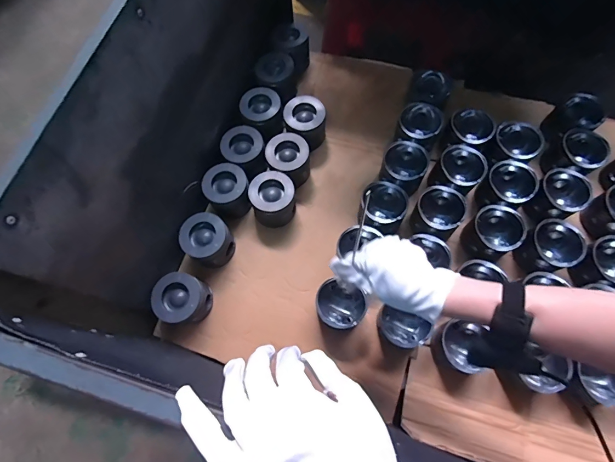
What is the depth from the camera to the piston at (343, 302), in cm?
63.7
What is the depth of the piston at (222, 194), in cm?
71.7
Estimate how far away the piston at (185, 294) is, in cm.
64.9
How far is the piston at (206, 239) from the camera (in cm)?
67.9
